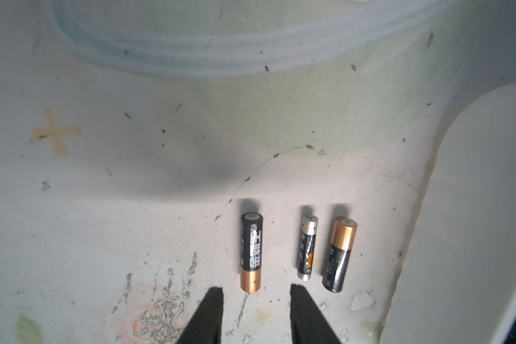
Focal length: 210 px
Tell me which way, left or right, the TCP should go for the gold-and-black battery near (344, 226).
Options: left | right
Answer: right
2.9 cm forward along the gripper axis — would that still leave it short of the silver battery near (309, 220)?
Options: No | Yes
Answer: Yes
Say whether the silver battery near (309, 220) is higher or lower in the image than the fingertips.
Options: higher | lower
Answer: higher
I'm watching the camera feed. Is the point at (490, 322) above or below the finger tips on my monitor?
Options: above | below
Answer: below
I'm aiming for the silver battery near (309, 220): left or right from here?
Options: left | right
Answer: right
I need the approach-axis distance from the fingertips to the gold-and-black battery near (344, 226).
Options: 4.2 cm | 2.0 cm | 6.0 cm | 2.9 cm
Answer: 4.2 cm
